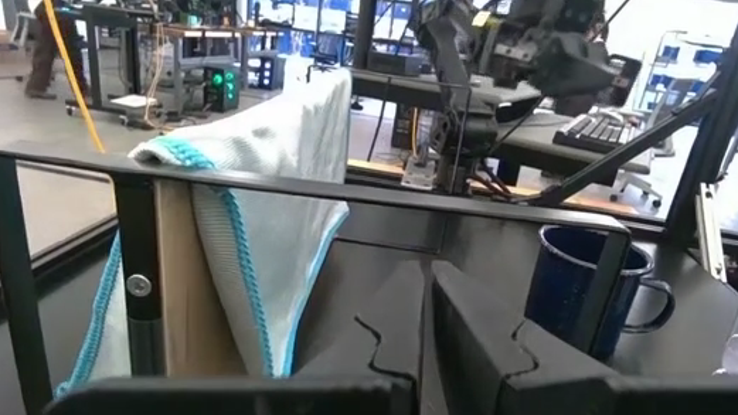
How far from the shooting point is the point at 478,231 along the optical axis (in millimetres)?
640

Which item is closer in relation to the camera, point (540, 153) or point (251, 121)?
point (251, 121)

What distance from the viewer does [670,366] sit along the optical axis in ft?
1.32

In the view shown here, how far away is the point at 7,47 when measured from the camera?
4430mm

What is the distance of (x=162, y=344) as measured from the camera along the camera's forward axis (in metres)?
0.15

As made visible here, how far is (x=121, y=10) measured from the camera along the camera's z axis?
3.52m

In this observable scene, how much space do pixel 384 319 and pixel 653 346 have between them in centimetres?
46.3

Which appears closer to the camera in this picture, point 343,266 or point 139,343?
point 139,343

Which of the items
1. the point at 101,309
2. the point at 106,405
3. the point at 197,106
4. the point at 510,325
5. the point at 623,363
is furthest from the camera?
the point at 197,106

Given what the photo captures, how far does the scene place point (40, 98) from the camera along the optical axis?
13.897 feet

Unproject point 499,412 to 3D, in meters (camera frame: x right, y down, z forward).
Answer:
(0.018, 0.028, 0.061)

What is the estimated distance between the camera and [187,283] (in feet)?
0.52

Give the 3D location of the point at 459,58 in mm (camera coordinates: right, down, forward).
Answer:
(147, -241, 735)

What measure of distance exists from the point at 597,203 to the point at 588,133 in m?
0.28

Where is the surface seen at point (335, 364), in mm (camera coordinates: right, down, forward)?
(-4, 21, 61)

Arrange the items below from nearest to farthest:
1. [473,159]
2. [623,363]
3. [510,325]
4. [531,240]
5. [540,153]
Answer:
1. [510,325]
2. [623,363]
3. [531,240]
4. [473,159]
5. [540,153]

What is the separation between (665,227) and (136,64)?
4.10 meters

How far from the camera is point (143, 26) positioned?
362.9cm

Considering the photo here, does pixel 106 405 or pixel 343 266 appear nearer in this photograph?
pixel 106 405

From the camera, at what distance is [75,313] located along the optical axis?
38.3 cm

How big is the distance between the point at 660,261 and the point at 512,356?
68.7 centimetres

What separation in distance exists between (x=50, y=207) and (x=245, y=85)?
7.035 feet

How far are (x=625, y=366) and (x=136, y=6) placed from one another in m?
4.16
